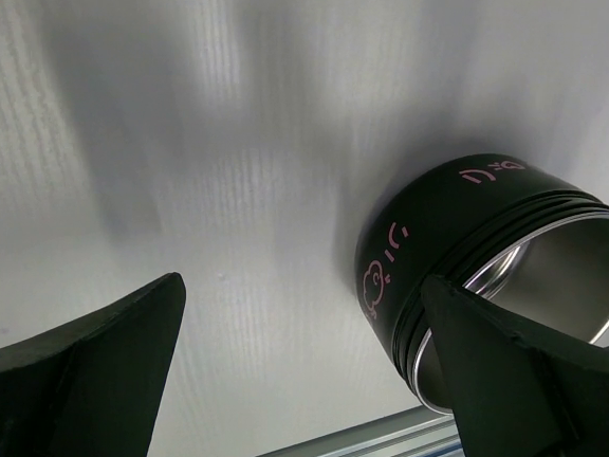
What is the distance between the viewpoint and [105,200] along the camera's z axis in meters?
0.152

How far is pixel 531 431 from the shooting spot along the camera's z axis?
0.257ft

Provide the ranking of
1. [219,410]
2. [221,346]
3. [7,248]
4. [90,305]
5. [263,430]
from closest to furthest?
1. [7,248]
2. [90,305]
3. [221,346]
4. [219,410]
5. [263,430]

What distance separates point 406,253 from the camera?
0.177 metres

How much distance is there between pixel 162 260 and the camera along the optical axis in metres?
0.174

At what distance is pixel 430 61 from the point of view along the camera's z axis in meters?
0.166

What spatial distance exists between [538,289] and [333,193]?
0.477ft

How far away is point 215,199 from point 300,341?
104 mm

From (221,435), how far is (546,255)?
0.731 ft

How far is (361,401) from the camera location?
28.8 centimetres

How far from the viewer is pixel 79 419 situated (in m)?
0.081

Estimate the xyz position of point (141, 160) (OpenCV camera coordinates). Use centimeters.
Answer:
(-5.9, -2.5, 14.9)

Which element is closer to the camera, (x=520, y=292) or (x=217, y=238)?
(x=217, y=238)

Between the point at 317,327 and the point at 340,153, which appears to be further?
the point at 317,327

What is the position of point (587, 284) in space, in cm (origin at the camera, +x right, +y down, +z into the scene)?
(15.2, 3.0, 21.6)

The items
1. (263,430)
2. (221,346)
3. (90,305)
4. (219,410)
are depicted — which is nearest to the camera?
(90,305)

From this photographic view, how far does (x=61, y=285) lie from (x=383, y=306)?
13.3 centimetres

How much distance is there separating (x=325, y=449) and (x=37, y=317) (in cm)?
22.7

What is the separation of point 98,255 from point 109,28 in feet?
0.275

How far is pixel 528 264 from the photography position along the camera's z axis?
9.58 inches

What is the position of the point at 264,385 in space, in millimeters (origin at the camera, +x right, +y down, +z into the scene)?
(-23, 92, 242)

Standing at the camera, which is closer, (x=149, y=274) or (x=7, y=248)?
(x=7, y=248)

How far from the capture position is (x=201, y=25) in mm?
133
